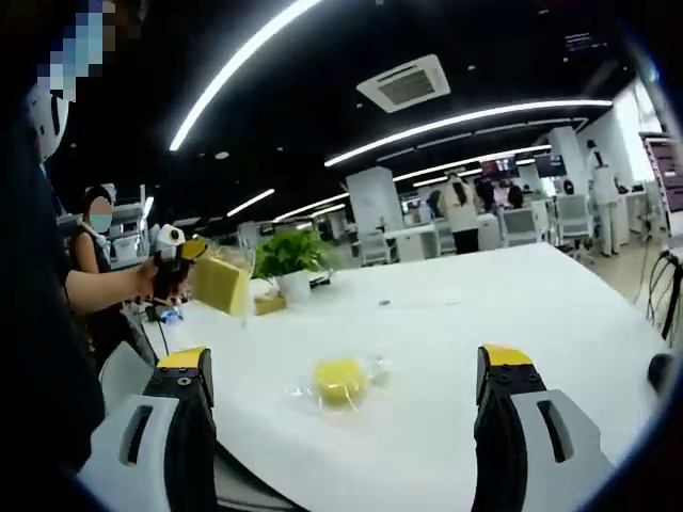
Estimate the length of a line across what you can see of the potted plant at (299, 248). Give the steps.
Physical size: about 27.9 cm
Endpoints: (276, 281), (313, 230)
Size in the image = sqrt((313 - 276)^2 + (281 - 230)^2) = 63 px
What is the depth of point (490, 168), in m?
2.583
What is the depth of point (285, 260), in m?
0.909
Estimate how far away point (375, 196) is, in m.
5.599
